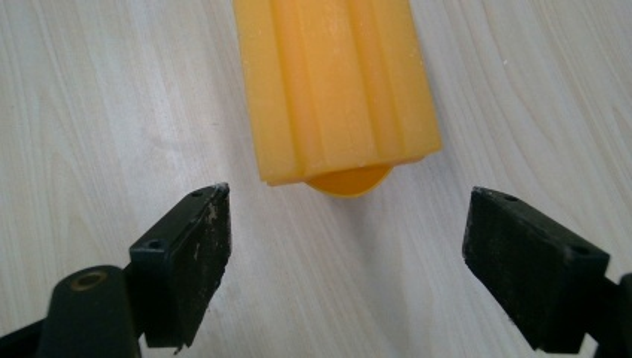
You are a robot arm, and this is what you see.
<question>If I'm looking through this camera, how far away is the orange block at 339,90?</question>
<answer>12.5 centimetres</answer>
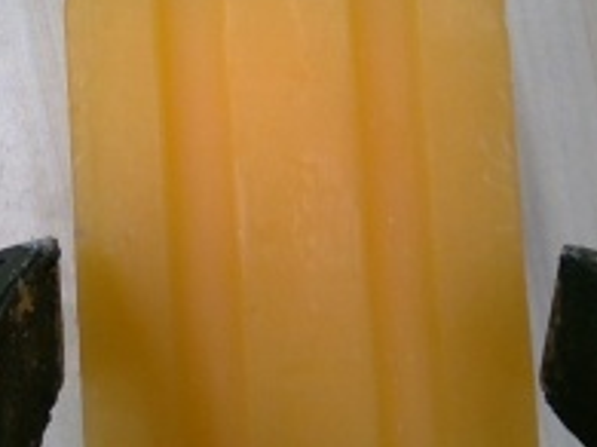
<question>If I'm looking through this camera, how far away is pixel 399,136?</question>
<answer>10.8 centimetres</answer>
